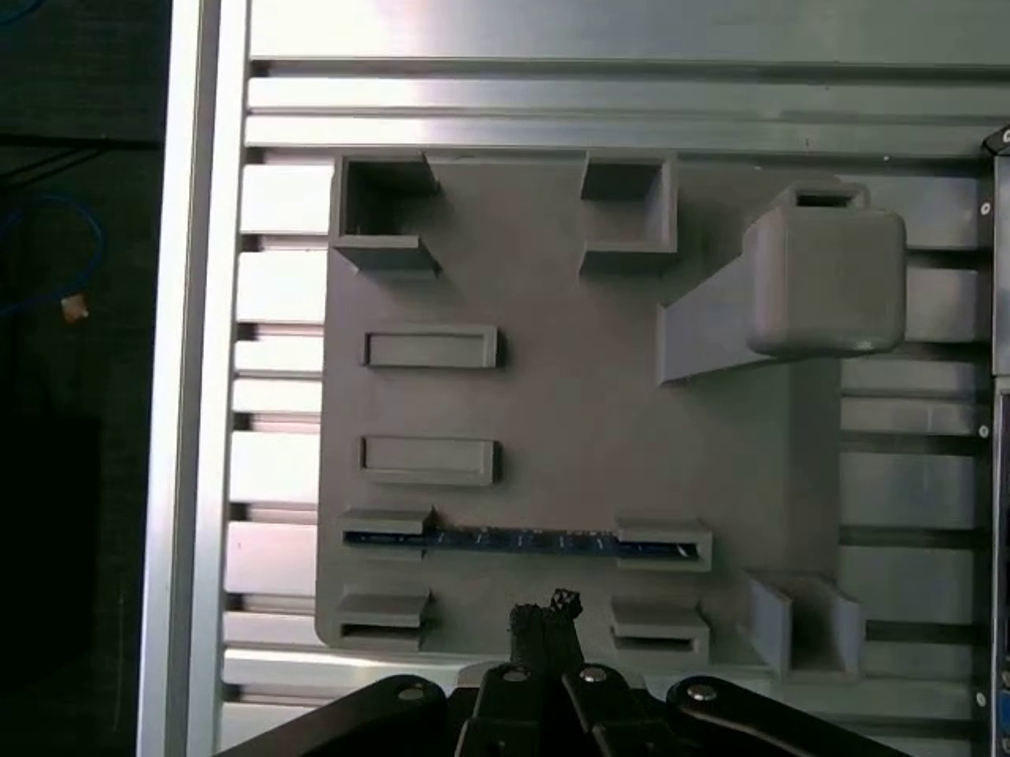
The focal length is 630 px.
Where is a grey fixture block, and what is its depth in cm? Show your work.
Location: (395, 346)
Edges: (362, 346), (497, 346)
Size in pixels = 497 - 362 = 135 px
Real size ≈ 5.6 cm
Distance from the camera = focal length · real size / size in pixels = 630 · 5.6 / 135 = 26.1 cm
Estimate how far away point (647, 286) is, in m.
0.26
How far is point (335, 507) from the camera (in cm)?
26.6
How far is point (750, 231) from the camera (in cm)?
13.4
